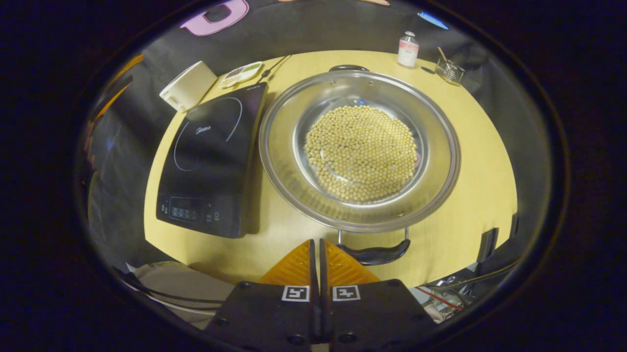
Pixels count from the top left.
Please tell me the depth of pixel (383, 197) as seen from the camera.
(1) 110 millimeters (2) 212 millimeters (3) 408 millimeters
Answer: (2) 212 millimeters
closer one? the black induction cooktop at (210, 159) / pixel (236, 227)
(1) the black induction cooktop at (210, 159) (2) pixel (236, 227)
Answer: (2) pixel (236, 227)
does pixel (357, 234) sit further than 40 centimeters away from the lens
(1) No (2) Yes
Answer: (1) No
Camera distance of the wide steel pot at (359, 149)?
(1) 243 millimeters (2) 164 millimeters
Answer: (1) 243 millimeters
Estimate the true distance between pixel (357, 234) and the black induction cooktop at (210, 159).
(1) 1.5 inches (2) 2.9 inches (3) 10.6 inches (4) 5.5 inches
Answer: (3) 10.6 inches
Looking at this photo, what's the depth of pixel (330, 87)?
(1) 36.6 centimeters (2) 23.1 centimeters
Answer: (2) 23.1 centimeters
